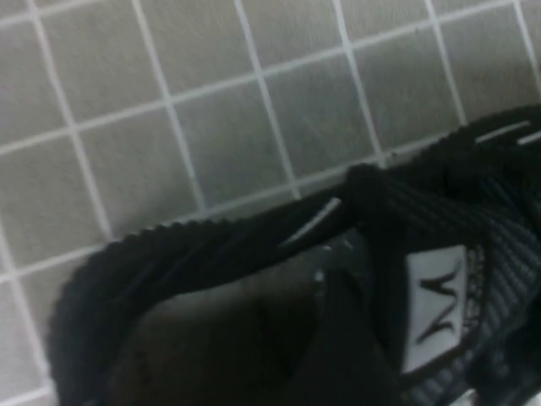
Are the camera and point (292, 57) separated by more than 9.7 centimeters?
Options: No | Yes
=> Yes
Give the depth of point (220, 381) relative to the camera.
Options: 21.1 centimeters | 11.0 centimeters
=> 21.1 centimeters
Roughly how far is point (162, 88) from point (259, 36) in the actual scene?
Options: 4.6 centimeters | 8.1 centimeters
=> 4.6 centimeters
Where along the depth axis is point (162, 88), counting from the camera?
Options: 14.3 centimeters | 20.7 centimeters
=> 20.7 centimeters
How far is point (259, 36) from me, looking through this camera?
Options: 10.8 centimeters | 21.2 centimeters | 41.6 centimeters
=> 21.2 centimeters
What's the range from the camera to point (118, 183)?
Options: 20.5 centimeters | 10.3 centimeters
=> 20.5 centimeters
What's the range from the camera to point (144, 217)?
Options: 11.8 centimeters | 36.1 centimeters | 6.7 centimeters | 20.6 centimeters
=> 20.6 centimeters
